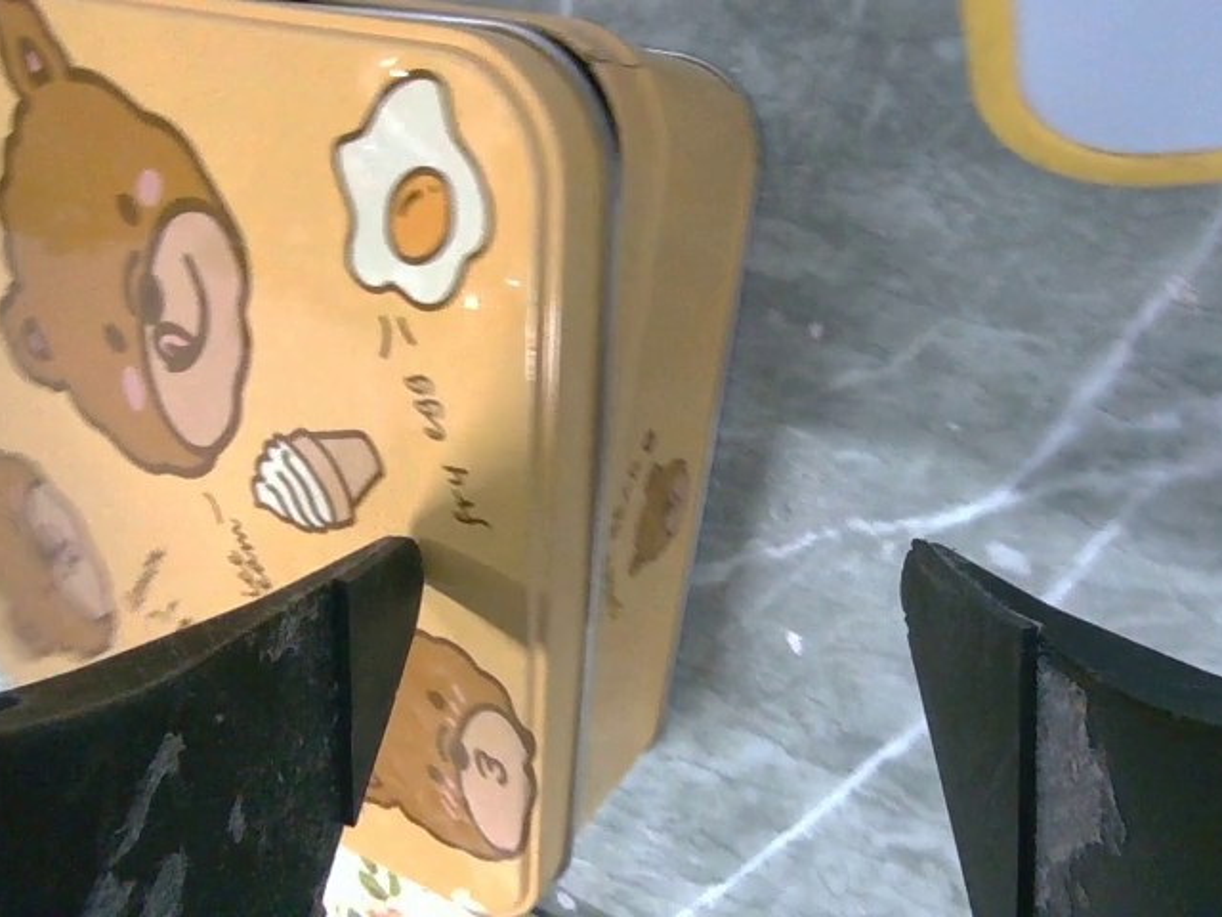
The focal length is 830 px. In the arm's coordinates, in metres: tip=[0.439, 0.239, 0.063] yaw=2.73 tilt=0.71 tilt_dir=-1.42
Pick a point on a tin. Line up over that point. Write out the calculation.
Tin: at (312, 247)
Where the gripper would land: (758, 482)
Gap right in the image ~ -0.052 m
Gap up in the image ~ 0.055 m
Image right, in the arm's axes = (cos(yaw), sin(yaw)) = (cos(2.73), sin(2.73)) = (-0.916, 0.400)
Image up, in the arm's axes = (-sin(yaw), cos(yaw)) = (-0.400, -0.916)
Move = gap right * image right + gap up * image up = -0.052 * (-0.916, 0.400) + 0.055 * (-0.400, -0.916) = (0.026, -0.071) m
Goal = tip + move = (0.439, 0.239) + (0.026, -0.071) = (0.465, 0.168) m
Distance to move = sqrt(0.026**2 + (-0.071)**2) = 0.076 m
Lined up before the move (within 0.02 m)? 0.076 >= 0.02, so no
